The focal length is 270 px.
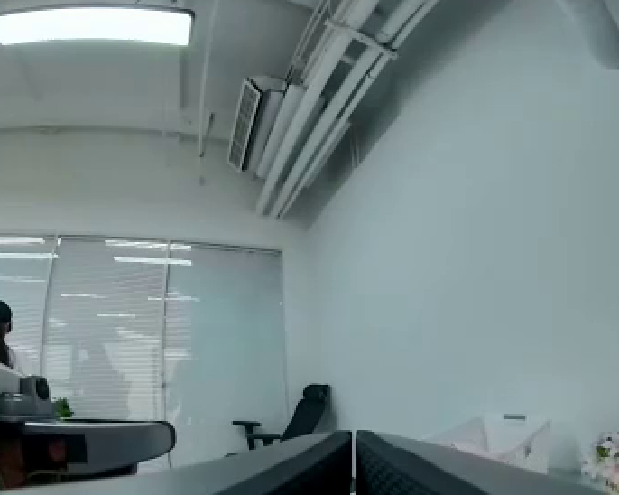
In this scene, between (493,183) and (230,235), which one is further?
(230,235)

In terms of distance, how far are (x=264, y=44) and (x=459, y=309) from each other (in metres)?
2.314

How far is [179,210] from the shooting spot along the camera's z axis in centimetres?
264.0

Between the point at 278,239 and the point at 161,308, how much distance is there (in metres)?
1.286

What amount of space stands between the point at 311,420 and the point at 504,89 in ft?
7.779

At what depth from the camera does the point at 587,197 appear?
1.909ft

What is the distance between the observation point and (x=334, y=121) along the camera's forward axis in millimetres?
1837

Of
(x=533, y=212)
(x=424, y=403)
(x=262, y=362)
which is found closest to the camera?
(x=533, y=212)

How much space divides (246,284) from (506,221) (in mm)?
2213

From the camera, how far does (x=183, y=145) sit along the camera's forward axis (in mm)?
2916

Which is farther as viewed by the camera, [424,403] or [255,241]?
[255,241]

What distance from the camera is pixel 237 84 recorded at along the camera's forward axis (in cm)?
230.5

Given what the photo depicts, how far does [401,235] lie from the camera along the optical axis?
145.1cm

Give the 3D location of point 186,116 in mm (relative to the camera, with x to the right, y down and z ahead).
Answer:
(-1222, -1305, 2587)

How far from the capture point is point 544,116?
74.0cm

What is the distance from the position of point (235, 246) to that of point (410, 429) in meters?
2.182

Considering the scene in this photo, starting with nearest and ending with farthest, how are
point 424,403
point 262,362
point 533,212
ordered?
point 533,212 → point 424,403 → point 262,362

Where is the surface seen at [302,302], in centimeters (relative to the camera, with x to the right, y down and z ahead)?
(-7.6, 53.0, 261.3)

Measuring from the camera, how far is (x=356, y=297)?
182.9 cm

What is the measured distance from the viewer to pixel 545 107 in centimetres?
73.3

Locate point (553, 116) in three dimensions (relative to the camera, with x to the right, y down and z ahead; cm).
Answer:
(82.0, -50.1, 70.6)

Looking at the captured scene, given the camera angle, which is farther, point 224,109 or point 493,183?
point 224,109

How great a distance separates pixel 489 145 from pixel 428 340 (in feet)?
2.963
